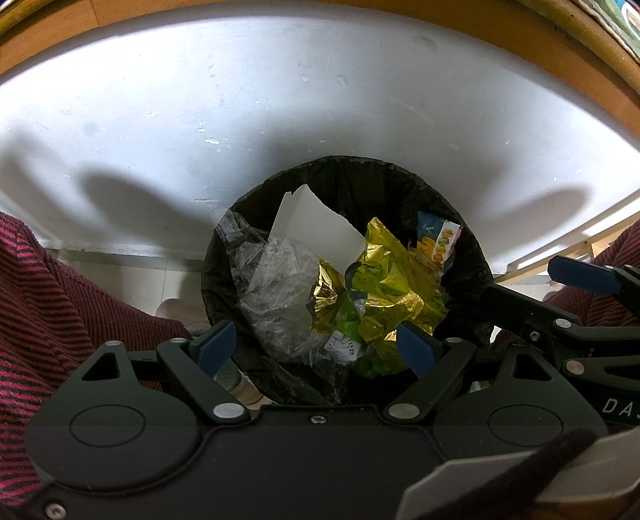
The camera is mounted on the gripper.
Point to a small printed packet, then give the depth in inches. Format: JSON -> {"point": [440, 240], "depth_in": 12.5}
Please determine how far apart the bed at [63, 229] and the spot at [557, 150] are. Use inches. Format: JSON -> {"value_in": null}
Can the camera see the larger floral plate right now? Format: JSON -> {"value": false}
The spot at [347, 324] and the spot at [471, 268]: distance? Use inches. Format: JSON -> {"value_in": 6.6}
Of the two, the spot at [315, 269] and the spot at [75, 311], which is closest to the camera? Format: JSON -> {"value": "spot at [75, 311]"}
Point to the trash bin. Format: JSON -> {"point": [472, 256]}
